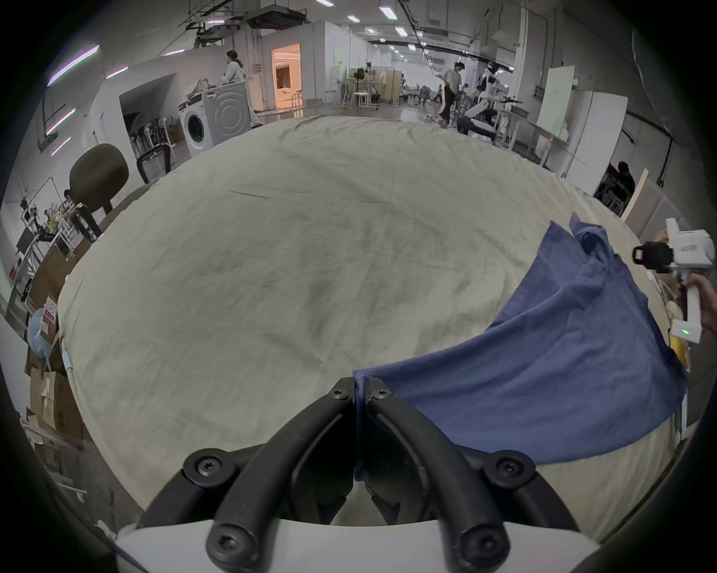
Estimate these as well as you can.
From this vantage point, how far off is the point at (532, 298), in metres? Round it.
0.16 m.
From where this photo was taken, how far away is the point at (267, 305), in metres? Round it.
0.16 m.
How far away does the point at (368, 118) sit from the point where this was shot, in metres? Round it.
0.70 m.
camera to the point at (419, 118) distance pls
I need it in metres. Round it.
3.39 m.
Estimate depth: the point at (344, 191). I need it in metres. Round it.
0.26 m.
